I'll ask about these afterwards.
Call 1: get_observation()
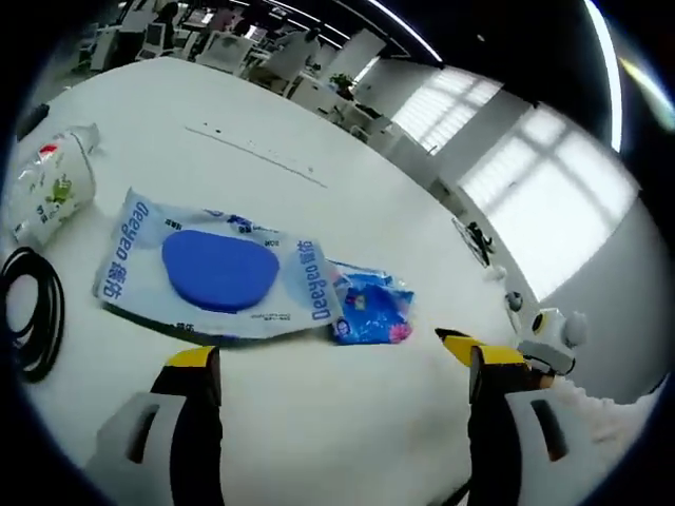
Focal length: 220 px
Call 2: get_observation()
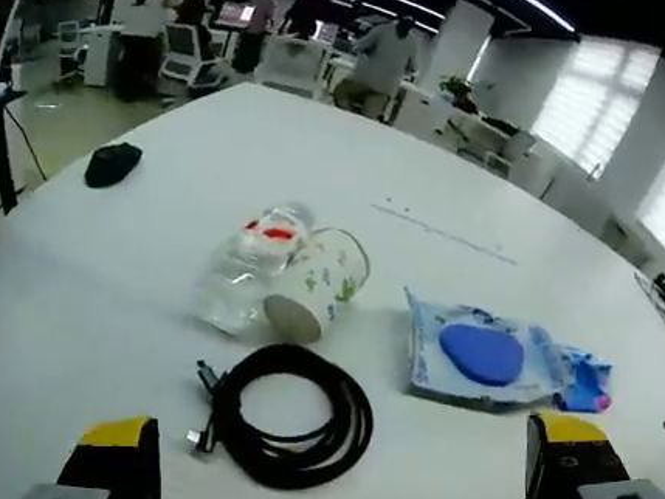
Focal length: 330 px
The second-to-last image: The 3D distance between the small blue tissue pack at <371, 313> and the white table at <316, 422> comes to fifteen centimetres.
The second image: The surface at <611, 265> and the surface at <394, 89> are two hundred thirty centimetres apart.
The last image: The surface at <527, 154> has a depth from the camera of two hundred sixty-eight centimetres.
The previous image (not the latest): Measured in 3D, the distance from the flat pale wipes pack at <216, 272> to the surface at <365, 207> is thirty-six centimetres.
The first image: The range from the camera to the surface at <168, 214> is sixteen centimetres.
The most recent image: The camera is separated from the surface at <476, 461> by twenty-two centimetres.
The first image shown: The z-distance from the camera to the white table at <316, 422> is fifteen centimetres.
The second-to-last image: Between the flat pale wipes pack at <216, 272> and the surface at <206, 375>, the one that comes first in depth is the surface at <206, 375>.
